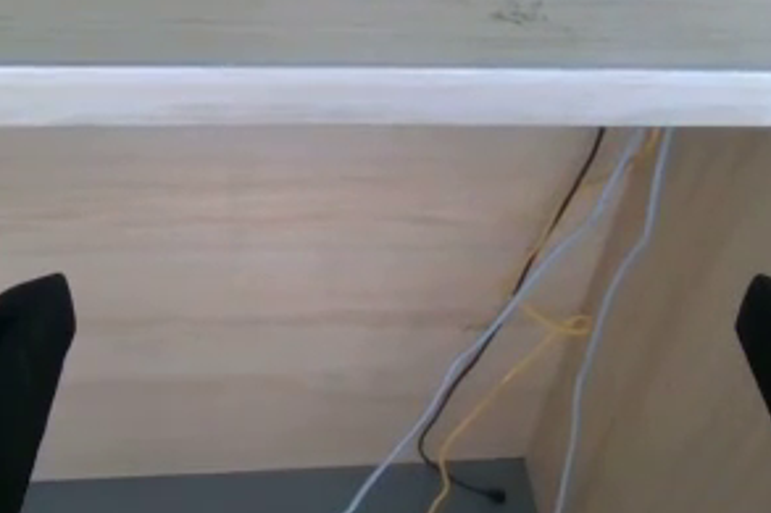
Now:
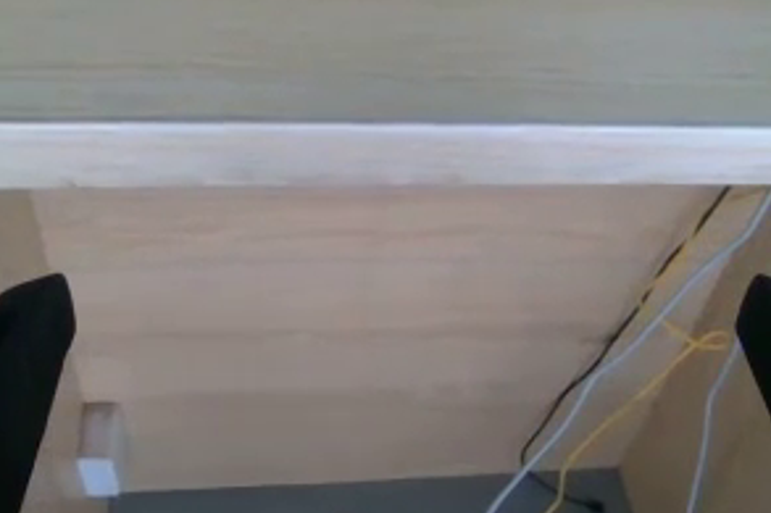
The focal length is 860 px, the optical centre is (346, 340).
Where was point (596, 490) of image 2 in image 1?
[497, 480]
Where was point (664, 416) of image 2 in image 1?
[553, 405]
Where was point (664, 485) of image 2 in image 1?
[554, 473]
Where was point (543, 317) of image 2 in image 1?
[419, 304]
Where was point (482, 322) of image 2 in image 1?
[358, 309]
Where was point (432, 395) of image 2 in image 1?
[320, 383]
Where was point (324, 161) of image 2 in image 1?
out of view
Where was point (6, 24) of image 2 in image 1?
out of view
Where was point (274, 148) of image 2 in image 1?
out of view
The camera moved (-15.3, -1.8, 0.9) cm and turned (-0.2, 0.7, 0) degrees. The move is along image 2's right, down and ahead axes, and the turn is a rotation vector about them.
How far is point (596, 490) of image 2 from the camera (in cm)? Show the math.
In image 1: (497, 480)
Lens distortion: small
Corrected for the turn = (497, 480) rotated by (0.2, -0.7, 0) degrees = (486, 477)
Shift in x = 486 - 596 = -110 px
Pixels from centre = 486 - 346 = 140 px
Depth = (focal length · move right - pixels from centre · move ahead) / shift = (860 · (-15.3) - 140 · 0.9) / (-110) = (-13158 - 126) / (-110) = -13284 / (-110) = 120.8 cm
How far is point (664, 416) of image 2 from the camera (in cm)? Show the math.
In image 1: (553, 405)
Lens distortion: small
Corrected for the turn = (553, 405) rotated by (0.2, -0.7, 0) degrees = (542, 402)
Shift in x = 542 - 664 = -122 px
Pixels from centre = 542 - 346 = 196 px
Depth = (focal length · move right - pixels from centre · move ahead) / shift = (860 · (-15.3) - 196 · 0.9) / (-122) = (-13158 - 176.4) / (-122) = -13334.4 / (-122) = 109.3 cm
